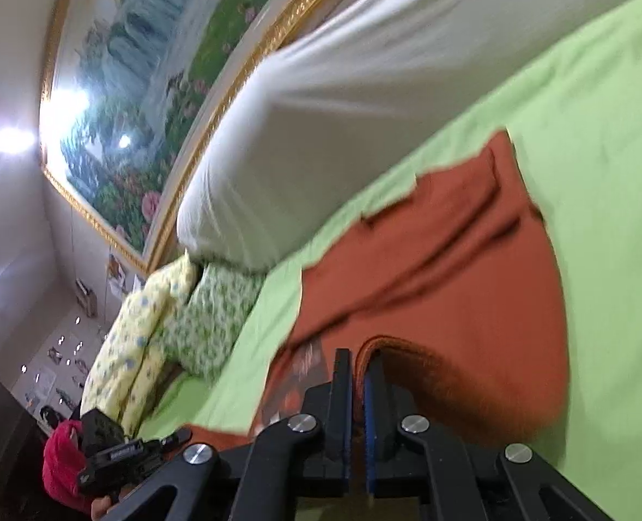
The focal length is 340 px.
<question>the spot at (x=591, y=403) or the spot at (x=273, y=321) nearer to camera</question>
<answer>the spot at (x=591, y=403)</answer>
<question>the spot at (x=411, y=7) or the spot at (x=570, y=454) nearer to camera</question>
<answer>the spot at (x=570, y=454)</answer>
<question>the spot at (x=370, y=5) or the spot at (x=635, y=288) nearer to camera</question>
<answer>the spot at (x=635, y=288)</answer>
